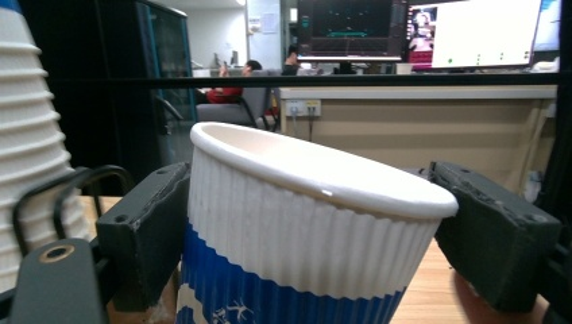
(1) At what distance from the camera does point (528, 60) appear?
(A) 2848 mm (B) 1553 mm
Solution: (B) 1553 mm
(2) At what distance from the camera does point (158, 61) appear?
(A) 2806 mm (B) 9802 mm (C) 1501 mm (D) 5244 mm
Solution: (C) 1501 mm
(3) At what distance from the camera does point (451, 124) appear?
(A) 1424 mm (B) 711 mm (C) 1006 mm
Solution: (A) 1424 mm
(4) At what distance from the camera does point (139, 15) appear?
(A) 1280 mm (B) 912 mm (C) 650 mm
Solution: (A) 1280 mm
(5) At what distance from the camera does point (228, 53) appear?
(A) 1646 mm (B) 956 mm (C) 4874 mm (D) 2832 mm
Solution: (C) 4874 mm
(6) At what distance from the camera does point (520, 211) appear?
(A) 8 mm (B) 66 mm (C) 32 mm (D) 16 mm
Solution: (B) 66 mm
